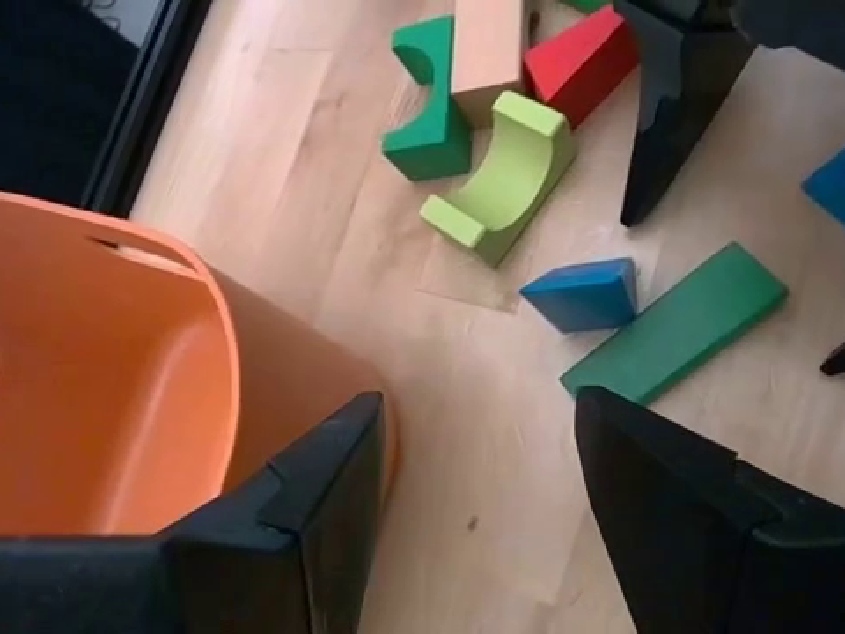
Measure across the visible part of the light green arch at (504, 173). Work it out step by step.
Physical size ≈ 6.1 cm
Edge pixels: (456, 242), (550, 108)
Apparent size = sqrt((550 - 456)^2 + (242 - 108)^2) = 164 px
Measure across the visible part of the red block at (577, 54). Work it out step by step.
Physical size ≈ 3.1 cm
Edge pixels: (556, 34), (611, 88)
Apparent size = sqrt((611 - 556)^2 + (88 - 34)^2) = 77 px
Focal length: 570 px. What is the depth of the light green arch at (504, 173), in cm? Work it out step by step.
Depth = focal length * physical size / apparent size = 570 * 6.1 / 164 = 21.2 cm
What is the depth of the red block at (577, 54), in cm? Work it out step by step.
Depth = focal length * physical size / apparent size = 570 * 3.1 / 77 = 22.9 cm
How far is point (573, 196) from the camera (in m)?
0.232
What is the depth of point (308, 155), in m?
0.296
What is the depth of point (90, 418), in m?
0.281
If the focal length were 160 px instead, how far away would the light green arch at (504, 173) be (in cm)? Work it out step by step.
Depth = focal length * physical size / apparent size = 160 * 6.1 / 164 = 6.0 cm
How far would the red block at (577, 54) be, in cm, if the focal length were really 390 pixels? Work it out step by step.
Depth = focal length * physical size / apparent size = 390 * 3.1 / 77 = 15.7 cm
